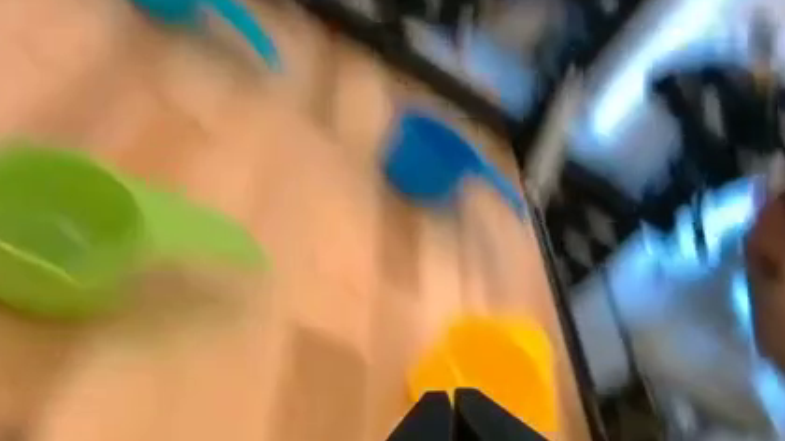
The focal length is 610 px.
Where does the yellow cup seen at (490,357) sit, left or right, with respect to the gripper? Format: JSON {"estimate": "right"}
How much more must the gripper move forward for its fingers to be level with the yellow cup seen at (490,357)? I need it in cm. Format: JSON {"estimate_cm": 20.6}
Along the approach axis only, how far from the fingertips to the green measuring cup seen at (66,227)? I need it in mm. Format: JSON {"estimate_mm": 174}
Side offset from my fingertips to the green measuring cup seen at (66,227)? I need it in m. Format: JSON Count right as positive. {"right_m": -0.161}
